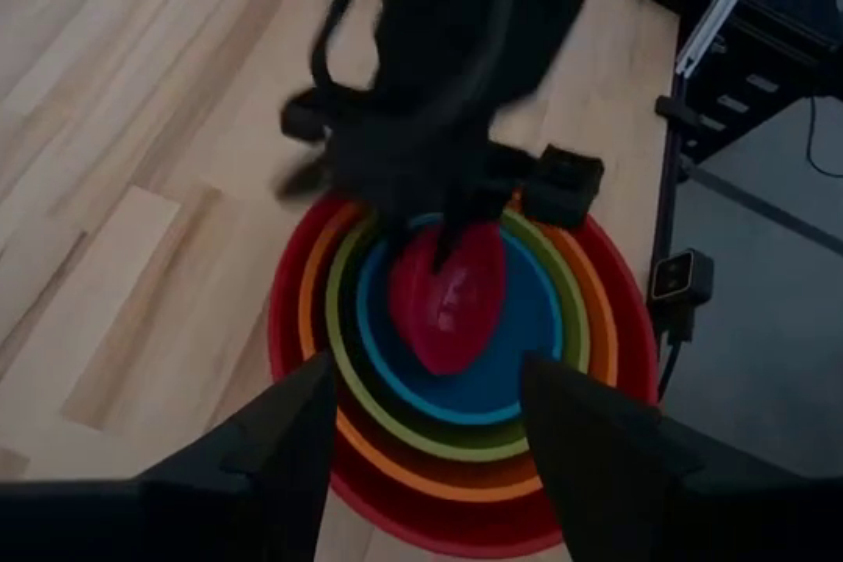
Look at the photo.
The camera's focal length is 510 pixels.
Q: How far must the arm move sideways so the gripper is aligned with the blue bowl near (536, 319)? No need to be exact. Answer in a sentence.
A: The lateral shift required before the jaws line up with the blue bowl near (536, 319) is 0.10 m to the right.
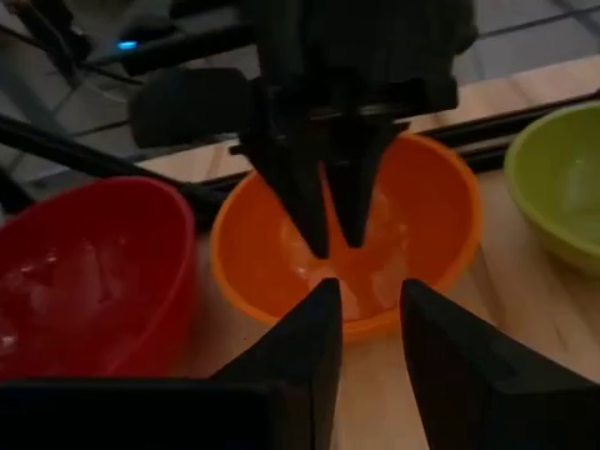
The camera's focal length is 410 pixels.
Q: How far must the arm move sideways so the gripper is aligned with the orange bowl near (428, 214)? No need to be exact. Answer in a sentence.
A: The lateral shift required before the jaws line up with the orange bowl near (428, 214) is 0.08 m to the right.
